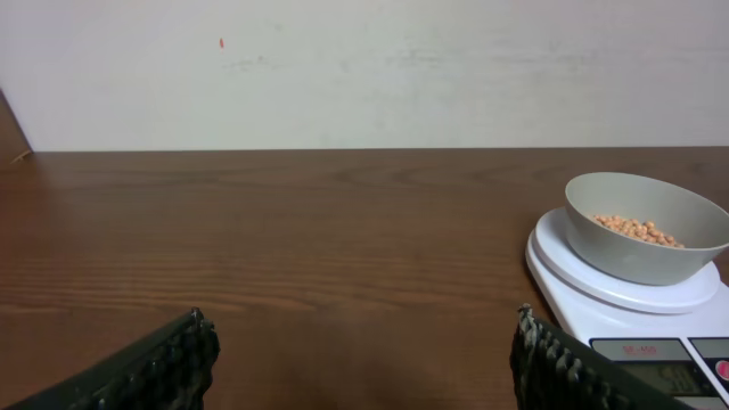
required lateral move for the scale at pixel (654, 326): right
Euclidean distance to the bowl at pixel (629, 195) from fingertips: 0.357 metres
